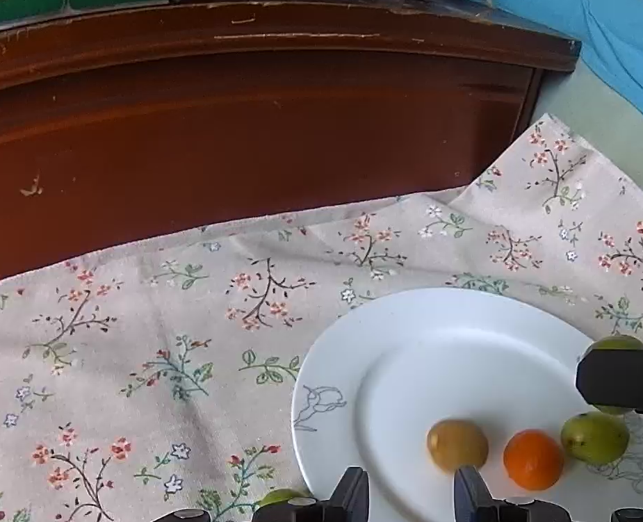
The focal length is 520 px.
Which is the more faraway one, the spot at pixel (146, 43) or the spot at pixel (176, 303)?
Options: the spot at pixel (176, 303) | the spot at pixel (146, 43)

the spot at pixel (176, 303)

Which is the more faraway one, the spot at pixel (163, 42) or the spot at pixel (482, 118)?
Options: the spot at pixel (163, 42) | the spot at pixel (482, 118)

the spot at pixel (482, 118)

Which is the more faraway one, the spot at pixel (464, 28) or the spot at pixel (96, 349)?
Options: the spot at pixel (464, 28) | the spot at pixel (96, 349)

the spot at pixel (464, 28)

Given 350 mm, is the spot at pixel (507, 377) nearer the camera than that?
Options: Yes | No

Yes

